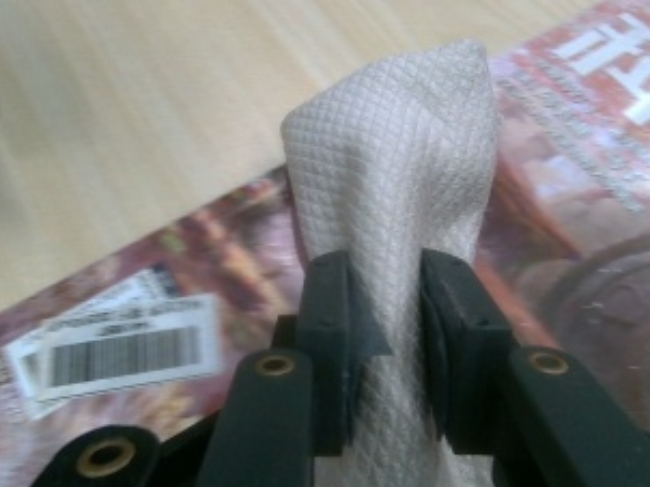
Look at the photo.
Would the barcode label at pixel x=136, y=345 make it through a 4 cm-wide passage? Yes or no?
yes
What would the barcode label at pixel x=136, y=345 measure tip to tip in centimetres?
around 3.9 cm
